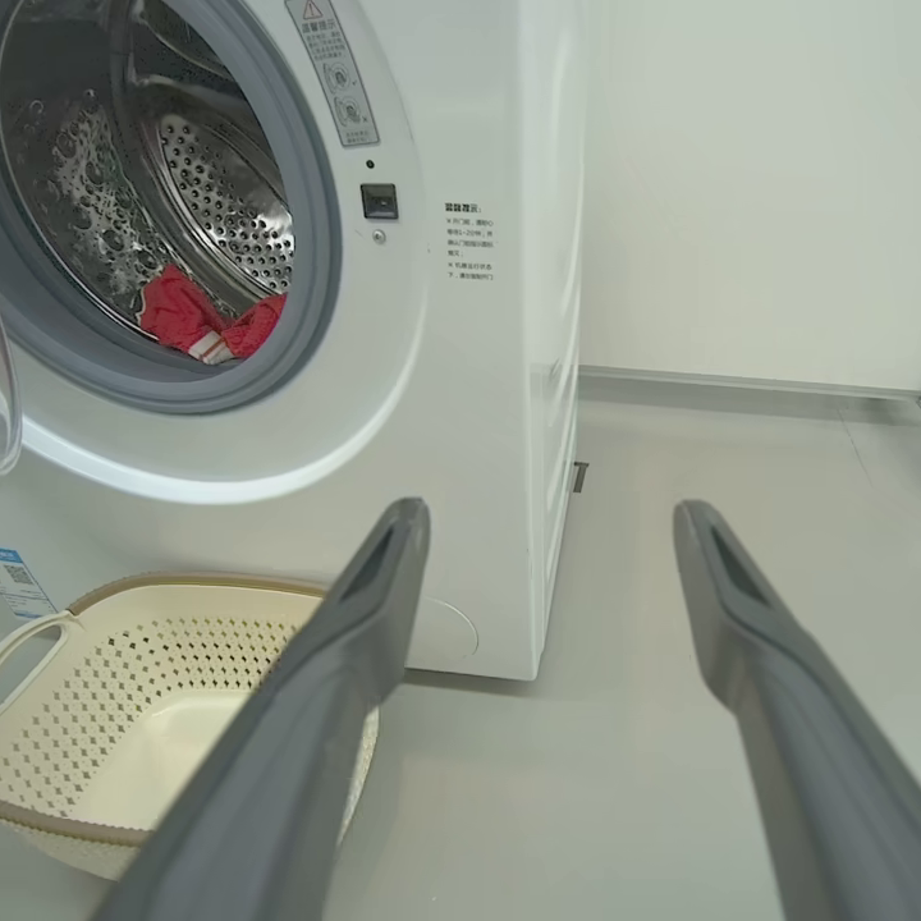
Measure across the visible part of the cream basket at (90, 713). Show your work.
Physical size ~ 21.5 cm
Edge pixels: (9, 826), (193, 574)
Apparent size = sqrt((193 - 9)**2 + (826 - 574)**2) = 312 px
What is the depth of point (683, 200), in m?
0.87
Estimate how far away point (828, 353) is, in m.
0.96
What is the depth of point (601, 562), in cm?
74.6
